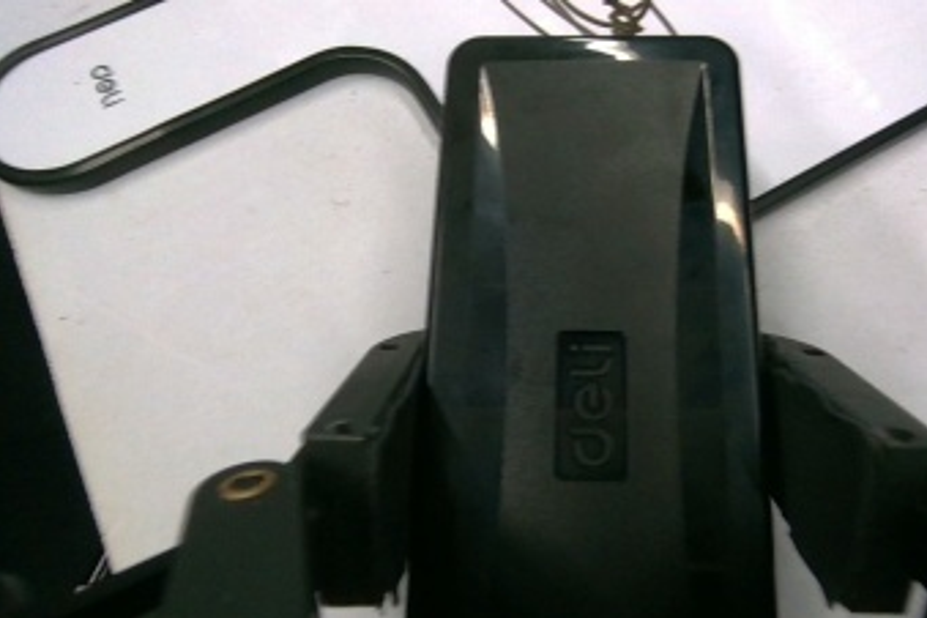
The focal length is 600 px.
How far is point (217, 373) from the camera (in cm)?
11.9
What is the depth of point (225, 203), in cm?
13.1
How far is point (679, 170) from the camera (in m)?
0.083
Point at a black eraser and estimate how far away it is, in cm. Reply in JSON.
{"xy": [589, 340], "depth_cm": 7.8}
